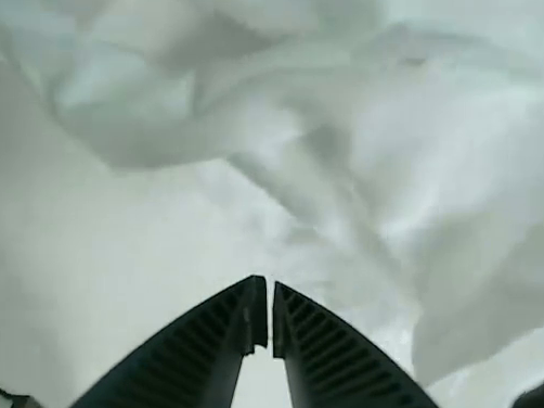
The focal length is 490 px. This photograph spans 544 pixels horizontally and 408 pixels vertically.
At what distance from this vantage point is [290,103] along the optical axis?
14.5 cm

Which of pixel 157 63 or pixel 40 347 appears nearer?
pixel 157 63

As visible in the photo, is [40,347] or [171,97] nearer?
[171,97]

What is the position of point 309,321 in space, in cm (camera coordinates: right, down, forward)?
(0.9, 2.7, 11.2)

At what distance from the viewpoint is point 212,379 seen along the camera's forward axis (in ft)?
0.310

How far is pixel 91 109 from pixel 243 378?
0.388 feet

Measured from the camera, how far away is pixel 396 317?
0.576ft

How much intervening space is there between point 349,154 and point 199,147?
0.046 m

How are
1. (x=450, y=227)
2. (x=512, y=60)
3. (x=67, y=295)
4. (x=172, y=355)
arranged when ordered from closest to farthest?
(x=172, y=355), (x=512, y=60), (x=450, y=227), (x=67, y=295)

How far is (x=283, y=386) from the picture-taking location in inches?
7.81

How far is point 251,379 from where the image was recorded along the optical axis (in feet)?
0.652

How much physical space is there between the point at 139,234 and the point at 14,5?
0.253ft

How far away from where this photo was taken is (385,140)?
14.6cm

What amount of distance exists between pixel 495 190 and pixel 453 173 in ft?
0.048

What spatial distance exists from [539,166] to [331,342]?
8.8cm

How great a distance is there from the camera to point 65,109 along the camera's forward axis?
0.506ft

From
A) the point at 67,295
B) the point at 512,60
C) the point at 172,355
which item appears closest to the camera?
the point at 172,355

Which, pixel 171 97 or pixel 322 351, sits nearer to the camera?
pixel 322 351

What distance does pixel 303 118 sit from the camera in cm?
14.6

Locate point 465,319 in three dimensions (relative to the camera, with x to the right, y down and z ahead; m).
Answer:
(0.070, 0.042, 0.172)

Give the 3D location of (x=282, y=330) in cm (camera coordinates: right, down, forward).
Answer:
(0.3, 3.1, 11.8)

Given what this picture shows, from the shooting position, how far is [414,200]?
153mm

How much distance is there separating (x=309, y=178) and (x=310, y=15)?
0.047 m
